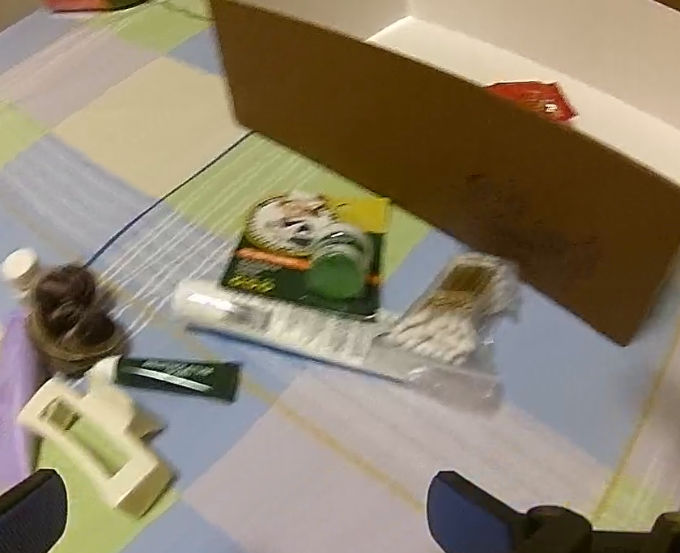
<question>Going by depth from the camera, is point 489,551 the nearer one relative to point 263,97? Return a boolean.</question>
<answer>True</answer>
<question>Quick check: how far is point 499,550 from point 660,179? Answer in mm.</question>
<answer>206 mm</answer>
<question>What's the distance from my viewpoint to point 296,363? Answer in mm.</question>
<answer>331 mm</answer>
<question>Where along the depth axis is point 119,60, counting from the camera? Answer in mm.</question>
<answer>568 mm</answer>
